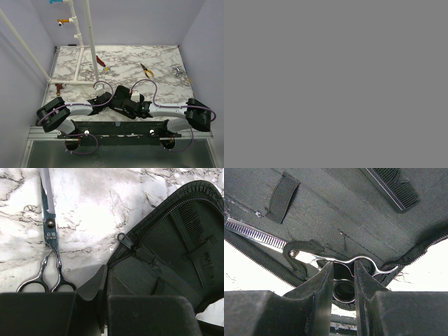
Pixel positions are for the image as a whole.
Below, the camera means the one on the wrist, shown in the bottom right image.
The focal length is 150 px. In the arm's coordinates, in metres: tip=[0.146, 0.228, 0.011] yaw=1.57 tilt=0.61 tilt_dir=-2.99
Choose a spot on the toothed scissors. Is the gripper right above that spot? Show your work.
Toothed scissors: pixel (259, 234)
Where the gripper would land: (343, 264)
Gap right in the picture ~ -0.082 m
Gap up in the picture ~ 0.029 m
Picture right, in the arm's axes = (cos(yaw), sin(yaw)) = (cos(1.57), sin(1.57)) = (0.001, 1.000)
Picture up, in the arm's axes = (-sin(yaw), cos(yaw)) = (-1.000, 0.001)
Move = gap right * picture right + gap up * picture up = -0.082 * (0.001, 1.000) + 0.029 * (-1.000, 0.001) = (-0.029, -0.082) m
New position = tip + move = (0.146, 0.228) + (-0.029, -0.082) = (0.117, 0.146) m
Length of the move = sqrt((-0.029)**2 + (-0.082)**2) = 0.087 m
Lined up (within 0.02 m)? 0.087 >= 0.02, so no
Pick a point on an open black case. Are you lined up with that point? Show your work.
Open black case: pixel (341, 208)
Where the gripper would land: (343, 264)
Gap right in the picture ~ 0.000 m
Gap up in the picture ~ 0.053 m
Picture right, in the arm's axes = (cos(yaw), sin(yaw)) = (cos(1.57), sin(1.57)) = (0.001, 1.000)
Picture up, in the arm's axes = (-sin(yaw), cos(yaw)) = (-1.000, 0.001)
Move = gap right * picture right + gap up * picture up = 0.000 * (0.001, 1.000) + 0.053 * (-1.000, 0.001) = (-0.053, 0.000) m
New position = tip + move = (0.146, 0.228) + (-0.053, 0.000) = (0.093, 0.228) m
Length of the move = sqrt((-0.053)**2 + 0.000**2) = 0.053 m
Lined up (within 0.02 m)? 0.053 >= 0.02, so no
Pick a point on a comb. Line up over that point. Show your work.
Comb: pixel (383, 177)
Where the gripper would land: (343, 264)
Gap right in the picture ~ 0.035 m
Gap up in the picture ~ 0.077 m
Picture right, in the arm's axes = (cos(yaw), sin(yaw)) = (cos(1.57), sin(1.57)) = (0.001, 1.000)
Picture up, in the arm's axes = (-sin(yaw), cos(yaw)) = (-1.000, 0.001)
Move = gap right * picture right + gap up * picture up = 0.035 * (0.001, 1.000) + 0.077 * (-1.000, 0.001) = (-0.077, 0.035) m
New position = tip + move = (0.146, 0.228) + (-0.077, 0.035) = (0.069, 0.263) m
Length of the move = sqrt((-0.077)**2 + 0.035**2) = 0.085 m
Lined up before the move (within 0.02 m)? 0.085 >= 0.02, so no
